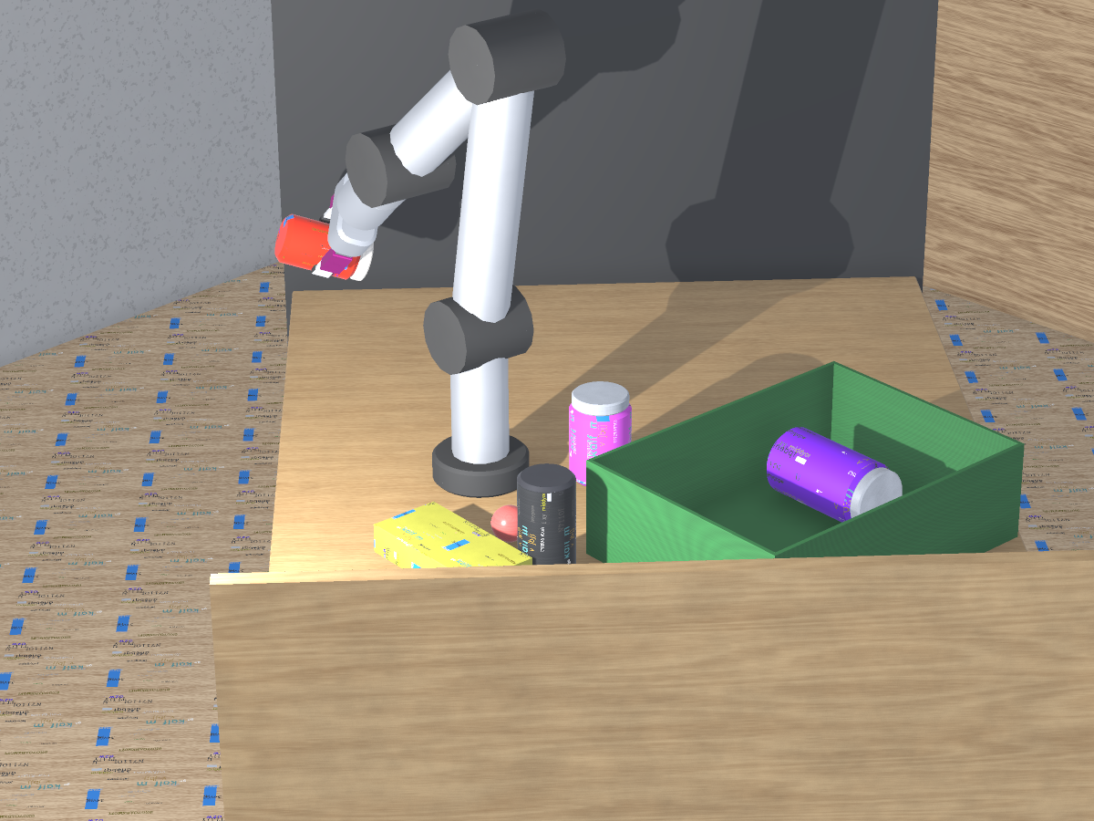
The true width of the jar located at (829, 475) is 8 cm.
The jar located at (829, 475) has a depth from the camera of 334 cm.
